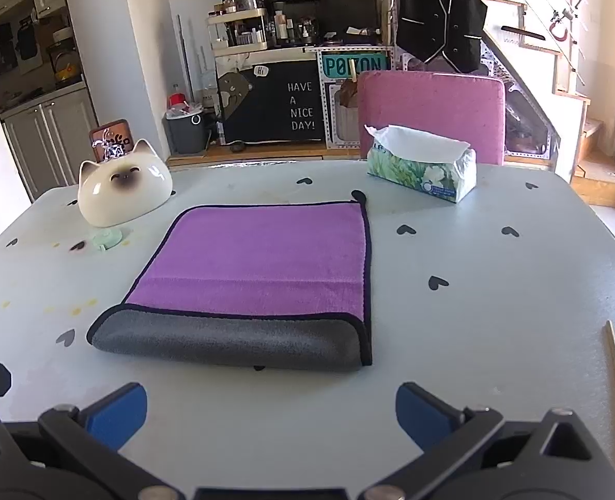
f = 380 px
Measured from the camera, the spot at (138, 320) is 37.8 centimetres away.
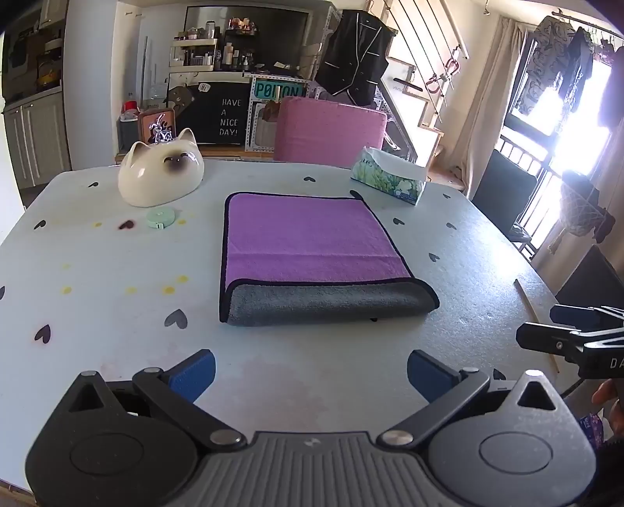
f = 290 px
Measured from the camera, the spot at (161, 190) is 44.5 centimetres away.
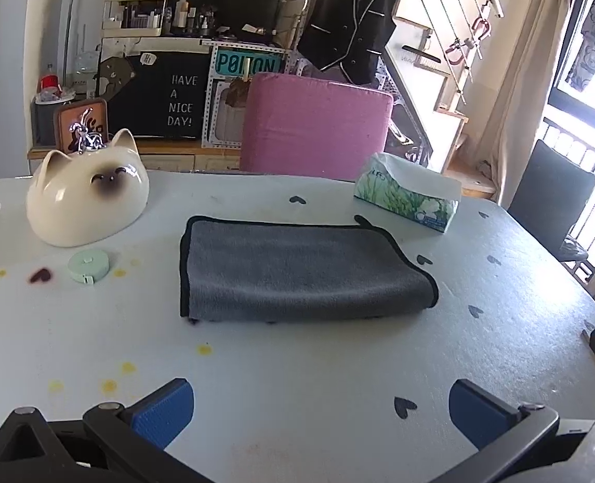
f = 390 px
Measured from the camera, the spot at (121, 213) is 45.9 centimetres away.
